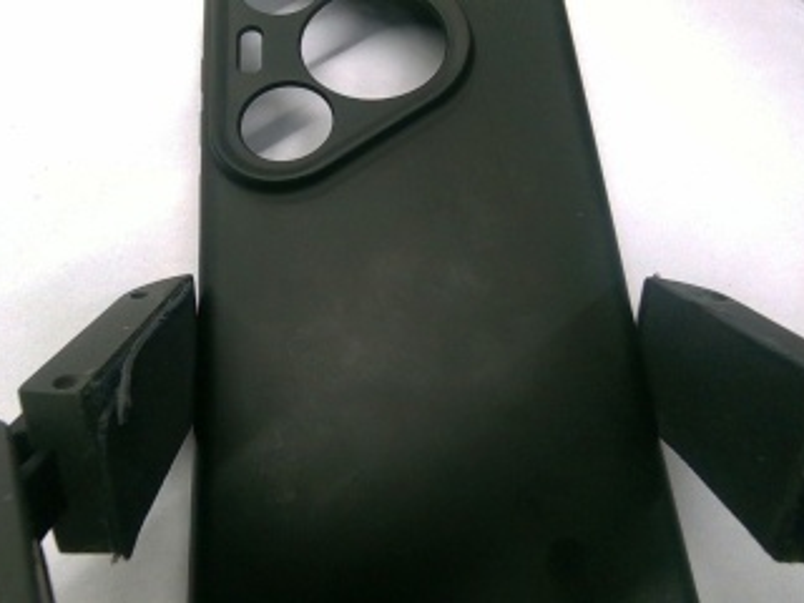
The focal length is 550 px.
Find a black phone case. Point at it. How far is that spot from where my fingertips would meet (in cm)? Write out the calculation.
Where the fingertips would meet: pixel (408, 332), depth ≈ 11.2 cm
Black phone case: pixel (430, 461), depth ≈ 8.0 cm
Forward = object depth − fingertip depth = 8.0 − 11.2 = -3.2 cm
Right of the fingertips ≈ 0.0 cm
Down from the fingertips ≈ 1.7 cm
Straight-line distance = √(forward² + right² + down²) = √((-3.2)² + 0.0² + 1.7²) = 3.6 cm
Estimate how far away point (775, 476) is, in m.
0.061
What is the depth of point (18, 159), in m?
0.114
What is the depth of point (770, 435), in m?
0.062
